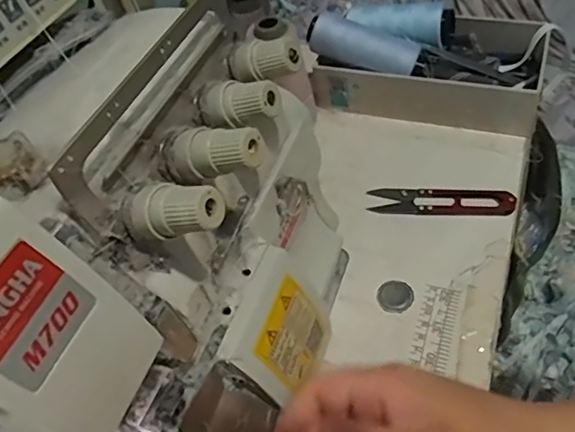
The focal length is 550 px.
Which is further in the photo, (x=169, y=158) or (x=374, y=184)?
(x=374, y=184)

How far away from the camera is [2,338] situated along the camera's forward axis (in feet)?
0.539

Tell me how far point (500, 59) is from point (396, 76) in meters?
0.122

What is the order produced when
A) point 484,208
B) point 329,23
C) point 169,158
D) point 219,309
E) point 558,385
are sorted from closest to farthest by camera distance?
point 169,158
point 219,309
point 484,208
point 329,23
point 558,385

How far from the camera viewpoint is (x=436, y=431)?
231 mm

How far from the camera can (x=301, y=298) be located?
0.323 metres

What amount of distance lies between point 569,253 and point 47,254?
0.791m

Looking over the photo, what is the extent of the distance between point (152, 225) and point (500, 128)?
37.6 cm

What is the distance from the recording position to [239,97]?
0.812 feet

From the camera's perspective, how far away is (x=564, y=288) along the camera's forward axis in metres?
0.758

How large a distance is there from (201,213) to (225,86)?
75 mm

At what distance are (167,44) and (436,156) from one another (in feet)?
1.004

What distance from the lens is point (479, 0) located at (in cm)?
180.3

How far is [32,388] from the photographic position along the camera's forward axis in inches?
6.75

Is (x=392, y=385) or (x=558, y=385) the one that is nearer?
(x=392, y=385)

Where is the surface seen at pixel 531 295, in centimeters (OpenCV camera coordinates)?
(37.0, 12.1, 80.6)

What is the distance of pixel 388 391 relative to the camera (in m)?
0.252

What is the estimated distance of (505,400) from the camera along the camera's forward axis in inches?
10.09

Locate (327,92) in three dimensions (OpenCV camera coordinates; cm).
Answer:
(3.9, -12.1, 53.2)

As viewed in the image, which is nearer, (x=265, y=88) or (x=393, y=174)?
(x=265, y=88)

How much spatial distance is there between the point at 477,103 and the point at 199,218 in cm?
35.2

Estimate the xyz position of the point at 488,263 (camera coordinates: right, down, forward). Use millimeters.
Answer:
(153, 36, 406)

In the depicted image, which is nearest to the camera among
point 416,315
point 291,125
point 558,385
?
point 291,125
